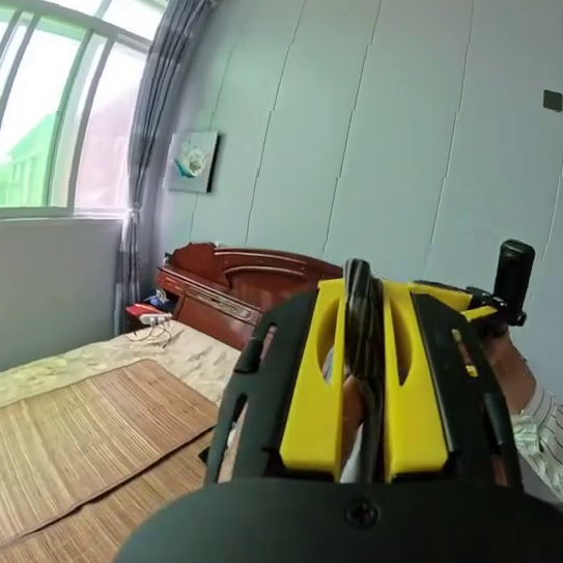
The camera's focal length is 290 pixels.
### How far from pixel (119, 348) is pixel (130, 238)? Report lengths in m. No need to be exact.
1.2

### quick q: pixel (119, 348) farther from cam than pixel (135, 486)?
Yep.

### Now find how far pixel (161, 307) is from pixel (231, 161). Report lengths in m. No need to be exact.
1.3

### Who is nearer to the camera, pixel (161, 307) or pixel (533, 207)?
pixel (533, 207)

### Pixel (461, 86) and pixel (135, 486): distance? Report lengths in m. No need to be exact.
2.4

